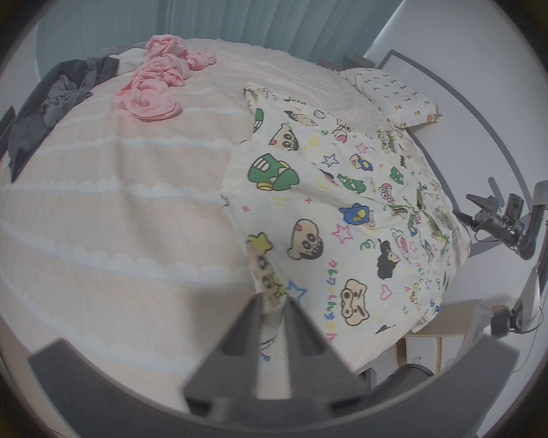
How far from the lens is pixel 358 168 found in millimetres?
243

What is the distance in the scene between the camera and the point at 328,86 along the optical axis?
495 millimetres

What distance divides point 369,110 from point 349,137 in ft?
1.526

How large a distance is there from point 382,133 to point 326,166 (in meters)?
0.341

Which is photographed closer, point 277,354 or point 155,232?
point 277,354

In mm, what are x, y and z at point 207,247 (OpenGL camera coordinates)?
(-56, -24, -123)

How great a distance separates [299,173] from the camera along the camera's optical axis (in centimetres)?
14.8

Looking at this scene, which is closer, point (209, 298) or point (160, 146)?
point (209, 298)

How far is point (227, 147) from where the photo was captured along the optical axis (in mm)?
175

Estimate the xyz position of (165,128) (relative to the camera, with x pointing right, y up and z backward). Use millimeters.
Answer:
(-149, 126, -164)

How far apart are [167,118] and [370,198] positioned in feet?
1.072

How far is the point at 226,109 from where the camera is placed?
0.202 meters

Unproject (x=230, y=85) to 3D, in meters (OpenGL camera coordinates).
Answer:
(-0.092, 0.290, -0.256)

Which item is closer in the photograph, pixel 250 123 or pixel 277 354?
pixel 277 354

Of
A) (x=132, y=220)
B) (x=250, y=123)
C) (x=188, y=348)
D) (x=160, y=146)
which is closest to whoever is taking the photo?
(x=188, y=348)

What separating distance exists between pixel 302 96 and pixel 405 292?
459 mm

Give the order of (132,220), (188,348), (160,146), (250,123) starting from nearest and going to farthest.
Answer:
(188,348), (132,220), (160,146), (250,123)

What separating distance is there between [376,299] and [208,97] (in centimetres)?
39.5

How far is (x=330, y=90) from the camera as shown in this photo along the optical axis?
18.20 inches

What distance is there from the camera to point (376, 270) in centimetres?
16.5

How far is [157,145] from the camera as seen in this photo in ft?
0.489

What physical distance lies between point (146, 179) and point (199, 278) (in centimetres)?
11.8

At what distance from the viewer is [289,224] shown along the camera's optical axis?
150 mm
